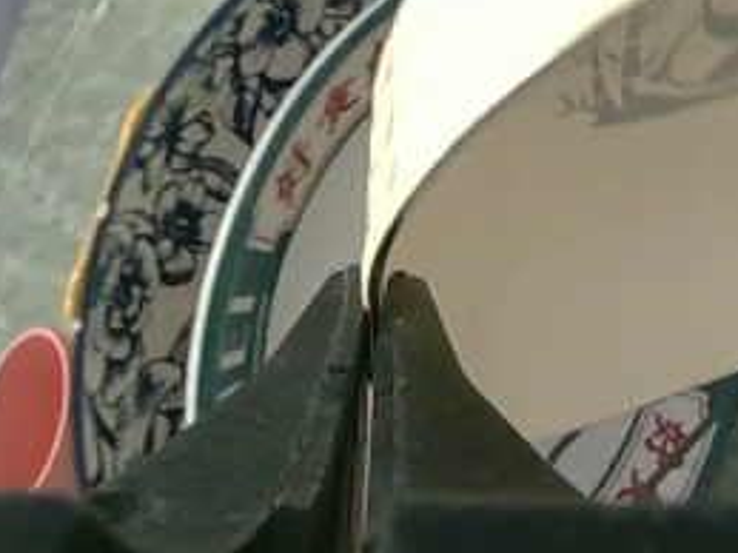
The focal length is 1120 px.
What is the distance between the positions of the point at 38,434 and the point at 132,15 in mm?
331

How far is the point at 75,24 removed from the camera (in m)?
0.801

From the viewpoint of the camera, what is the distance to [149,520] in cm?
7.2

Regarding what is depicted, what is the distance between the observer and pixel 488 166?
149 mm

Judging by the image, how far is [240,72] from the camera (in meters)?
0.250

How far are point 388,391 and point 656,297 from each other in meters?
0.098

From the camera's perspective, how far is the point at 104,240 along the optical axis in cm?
22.4

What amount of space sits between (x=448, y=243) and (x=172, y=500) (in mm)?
81

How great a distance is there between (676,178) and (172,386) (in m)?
0.134

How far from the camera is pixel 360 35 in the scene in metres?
0.233

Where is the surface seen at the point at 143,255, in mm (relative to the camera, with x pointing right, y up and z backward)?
(-48, 5, -243)

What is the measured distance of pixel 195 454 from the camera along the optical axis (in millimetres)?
89

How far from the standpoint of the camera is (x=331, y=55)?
0.749 feet

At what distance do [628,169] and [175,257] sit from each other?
0.120 m

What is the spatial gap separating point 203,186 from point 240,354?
4.1 cm

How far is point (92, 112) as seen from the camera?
744mm

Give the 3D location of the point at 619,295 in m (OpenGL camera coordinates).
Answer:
(0.041, -0.003, -0.183)

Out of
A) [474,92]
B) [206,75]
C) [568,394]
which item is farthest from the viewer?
[206,75]

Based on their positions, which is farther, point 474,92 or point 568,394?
point 568,394

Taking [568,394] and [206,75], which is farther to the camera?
[206,75]

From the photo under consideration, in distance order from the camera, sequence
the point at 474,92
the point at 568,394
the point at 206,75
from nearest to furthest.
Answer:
1. the point at 474,92
2. the point at 568,394
3. the point at 206,75

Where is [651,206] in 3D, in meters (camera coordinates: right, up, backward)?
(0.045, 0.011, -0.175)
